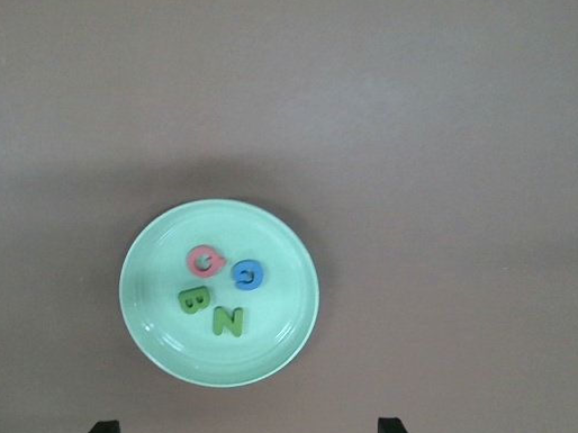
In reality, the pale mint plate seen at (209, 345) is 19.7 cm wide.
Relative to the camera, the pale mint plate seen at (209, 345) sits at a depth of 46.8 cm.
